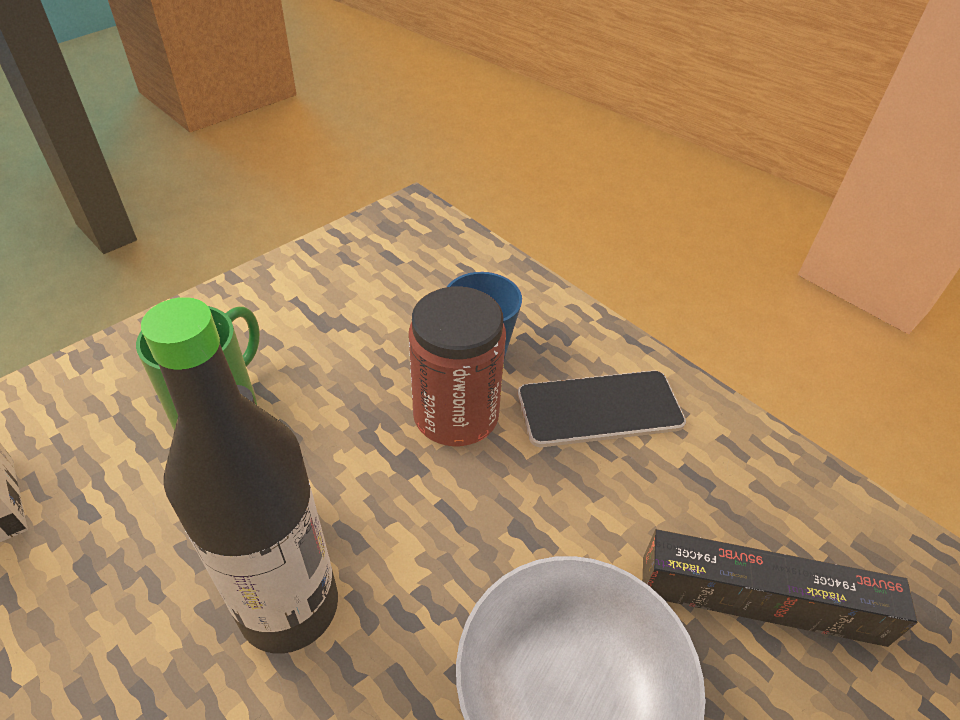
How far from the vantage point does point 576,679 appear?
0.498 m

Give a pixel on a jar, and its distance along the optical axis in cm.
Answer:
[456,364], 55.4 cm

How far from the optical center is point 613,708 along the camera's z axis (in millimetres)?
485

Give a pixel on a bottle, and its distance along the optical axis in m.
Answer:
(240, 488), 0.365 m

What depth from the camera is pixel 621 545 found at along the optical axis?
576 mm

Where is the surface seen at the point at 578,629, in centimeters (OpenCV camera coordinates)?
(7.4, 20.2, 52.0)

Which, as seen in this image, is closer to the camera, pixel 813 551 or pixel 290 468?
pixel 290 468

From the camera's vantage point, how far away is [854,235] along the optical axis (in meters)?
2.020

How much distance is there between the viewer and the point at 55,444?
624 millimetres

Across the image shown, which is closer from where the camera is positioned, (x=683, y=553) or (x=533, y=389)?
(x=683, y=553)

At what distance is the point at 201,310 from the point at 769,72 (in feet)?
8.528

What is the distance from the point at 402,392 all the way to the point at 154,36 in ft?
7.873

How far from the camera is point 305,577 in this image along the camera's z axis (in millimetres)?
451

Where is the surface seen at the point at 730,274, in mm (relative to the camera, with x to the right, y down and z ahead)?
(801, -273, 2215)

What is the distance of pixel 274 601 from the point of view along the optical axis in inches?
17.55

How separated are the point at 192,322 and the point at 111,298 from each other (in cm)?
198.0

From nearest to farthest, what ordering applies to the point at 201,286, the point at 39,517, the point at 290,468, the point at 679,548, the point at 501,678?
the point at 290,468, the point at 501,678, the point at 679,548, the point at 39,517, the point at 201,286

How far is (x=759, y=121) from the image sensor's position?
2550 millimetres

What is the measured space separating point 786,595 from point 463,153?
2.378 metres
